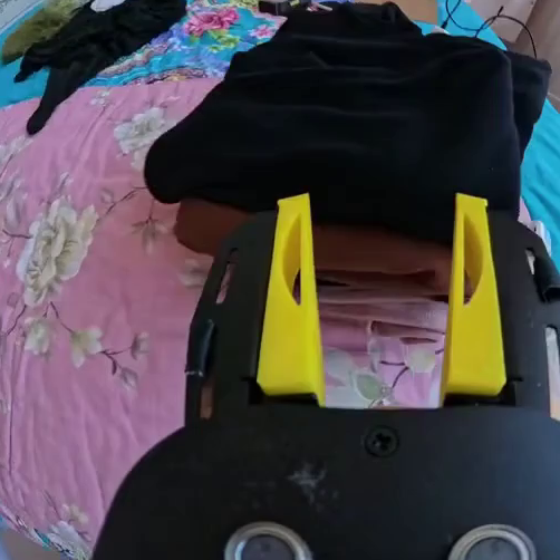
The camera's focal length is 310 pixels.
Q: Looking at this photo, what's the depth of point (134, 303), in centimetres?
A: 40.6 centimetres
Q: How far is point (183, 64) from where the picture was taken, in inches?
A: 24.3 inches
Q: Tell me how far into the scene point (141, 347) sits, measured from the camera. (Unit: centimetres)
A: 38.3 centimetres
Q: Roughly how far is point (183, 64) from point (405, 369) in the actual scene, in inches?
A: 29.6 inches
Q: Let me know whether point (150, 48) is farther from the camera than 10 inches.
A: Yes
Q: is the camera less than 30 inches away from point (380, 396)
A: Yes
